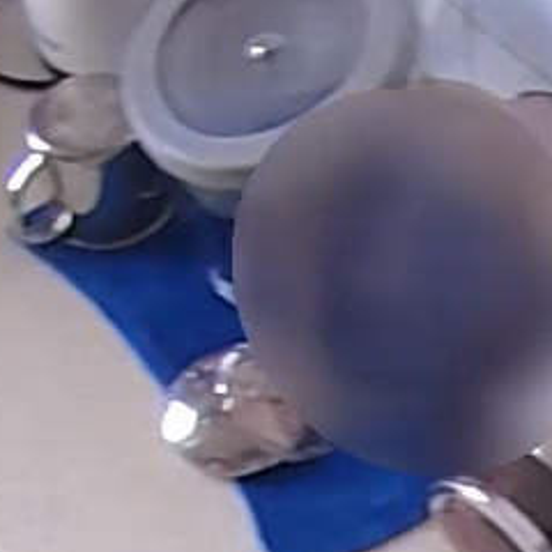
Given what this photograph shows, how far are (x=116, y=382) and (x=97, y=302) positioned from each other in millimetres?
58

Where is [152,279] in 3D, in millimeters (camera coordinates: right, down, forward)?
(-73, 2, 774)

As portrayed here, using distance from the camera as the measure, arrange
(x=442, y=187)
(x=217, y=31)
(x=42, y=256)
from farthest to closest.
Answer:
(x=42, y=256) → (x=217, y=31) → (x=442, y=187)

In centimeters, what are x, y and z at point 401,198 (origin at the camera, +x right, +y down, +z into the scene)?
(6.2, -3.8, 63.6)

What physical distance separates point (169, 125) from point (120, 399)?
16.5 cm

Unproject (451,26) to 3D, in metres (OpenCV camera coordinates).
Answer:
(0.102, -0.145, 0.736)

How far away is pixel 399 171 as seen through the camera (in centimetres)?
63.6

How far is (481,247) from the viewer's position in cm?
63.1

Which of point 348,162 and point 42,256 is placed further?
point 42,256

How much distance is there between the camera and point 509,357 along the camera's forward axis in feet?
2.046

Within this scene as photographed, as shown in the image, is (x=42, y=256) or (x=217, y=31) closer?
(x=217, y=31)

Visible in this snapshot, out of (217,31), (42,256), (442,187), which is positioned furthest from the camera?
(42,256)

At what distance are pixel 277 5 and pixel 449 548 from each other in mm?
294

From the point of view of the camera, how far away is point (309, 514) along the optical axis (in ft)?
2.198

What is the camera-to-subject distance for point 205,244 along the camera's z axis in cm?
77.3

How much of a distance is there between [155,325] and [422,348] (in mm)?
193

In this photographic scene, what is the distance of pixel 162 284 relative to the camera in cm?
77.3

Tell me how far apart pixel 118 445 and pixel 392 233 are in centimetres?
20.0

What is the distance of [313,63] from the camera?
66.8 centimetres

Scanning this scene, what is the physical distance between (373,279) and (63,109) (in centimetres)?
24.6

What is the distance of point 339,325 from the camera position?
2.114 ft

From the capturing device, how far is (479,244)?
63.1 centimetres
